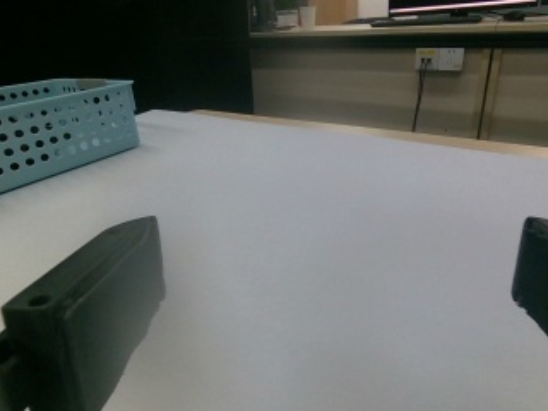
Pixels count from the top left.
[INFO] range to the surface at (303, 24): 167.1 centimeters.
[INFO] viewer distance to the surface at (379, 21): 147.2 centimeters.
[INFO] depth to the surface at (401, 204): 31.1 centimeters.
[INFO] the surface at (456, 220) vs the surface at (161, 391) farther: The surface at (456, 220).
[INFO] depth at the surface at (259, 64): 167.7 centimeters.
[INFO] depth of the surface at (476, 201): 30.1 centimeters.
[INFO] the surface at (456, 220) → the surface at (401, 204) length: 4.7 centimeters.
